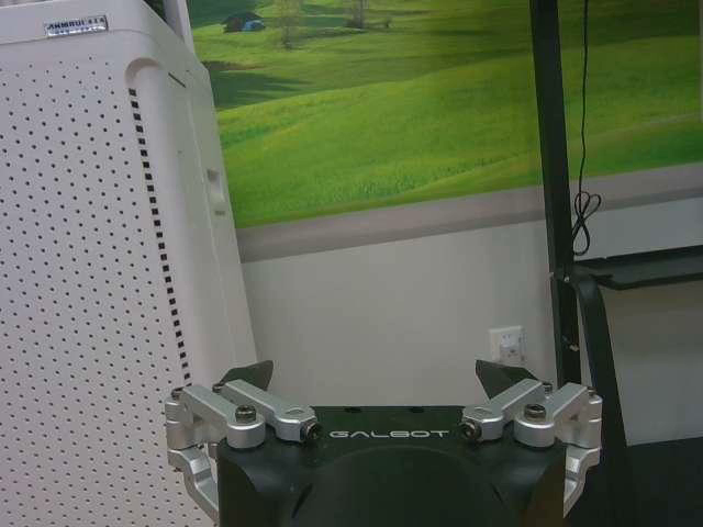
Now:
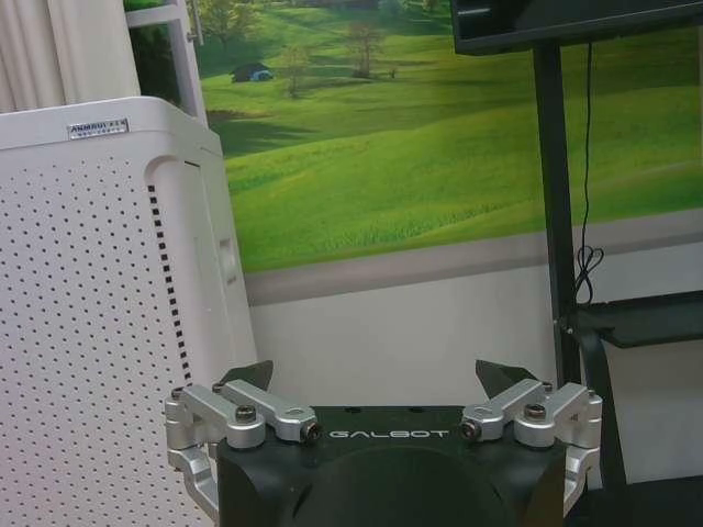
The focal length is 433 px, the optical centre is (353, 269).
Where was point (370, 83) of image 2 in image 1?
[364, 34]
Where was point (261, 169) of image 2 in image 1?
[254, 121]
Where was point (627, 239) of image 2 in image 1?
[625, 194]
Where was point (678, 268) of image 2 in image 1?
[677, 224]
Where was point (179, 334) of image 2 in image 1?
[162, 247]
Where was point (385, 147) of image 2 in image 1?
[379, 99]
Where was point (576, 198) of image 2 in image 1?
[573, 151]
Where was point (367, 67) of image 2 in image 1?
[361, 17]
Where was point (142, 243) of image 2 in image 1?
[124, 149]
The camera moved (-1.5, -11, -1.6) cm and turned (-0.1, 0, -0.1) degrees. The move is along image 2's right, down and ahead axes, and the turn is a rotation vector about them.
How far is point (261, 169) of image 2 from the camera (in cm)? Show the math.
Match in image 1: (254, 121)
Lens distortion: small
Without the rotation = (254, 121) rotated by (0.1, 0, 0.1) degrees = (254, 120)
Shift in y = 120 − 169 = -49 px
Pixels from centre = 120 − 269 = -149 px
Depth = (focal length × move down − pixels from centre × move ahead) ÷ shift = (433 × (-11) − (-149) × (-1.6)) ÷ (-49) = (-4763 − 238.4) ÷ (-49) = -5001.4 ÷ (-49) = 102.1 cm
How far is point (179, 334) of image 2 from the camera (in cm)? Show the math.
Match in image 1: (162, 247)
Lens distortion: small
Without the rotation = (162, 247) rotated by (0.1, 0, 0.1) degrees = (162, 246)
Shift in y = 246 − 334 = -88 px
Pixels from centre = 246 − 269 = -23 px
Depth = (focal length × move down − pixels from centre × move ahead) ÷ shift = (433 × (-11) − (-23) × (-1.6)) ÷ (-88) = (-4763 − 36.8) ÷ (-88) = -4799.8 ÷ (-88) = 54.5 cm
